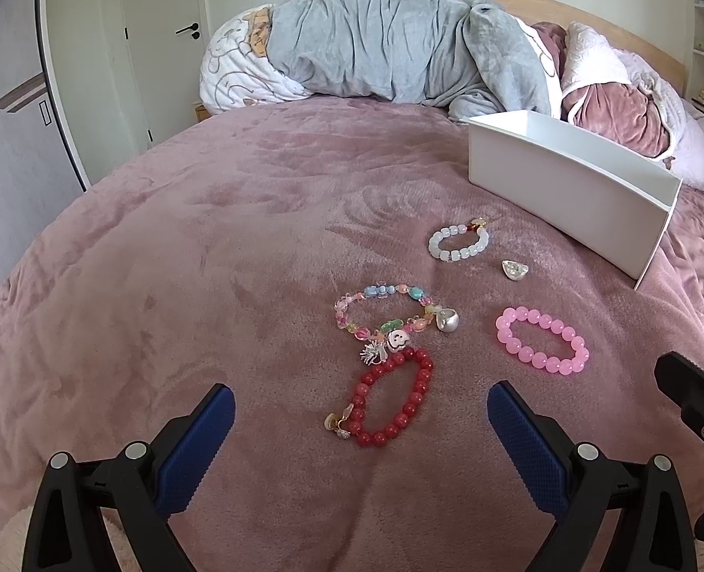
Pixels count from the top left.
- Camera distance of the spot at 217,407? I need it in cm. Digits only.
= 9.3
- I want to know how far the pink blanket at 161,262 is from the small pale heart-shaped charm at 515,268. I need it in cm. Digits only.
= 38.7
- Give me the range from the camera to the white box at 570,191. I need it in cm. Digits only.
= 27.7
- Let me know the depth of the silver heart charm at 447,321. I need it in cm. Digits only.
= 23.8
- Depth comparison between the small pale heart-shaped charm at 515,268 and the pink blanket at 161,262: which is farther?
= pink blanket
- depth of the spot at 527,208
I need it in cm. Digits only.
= 35.2
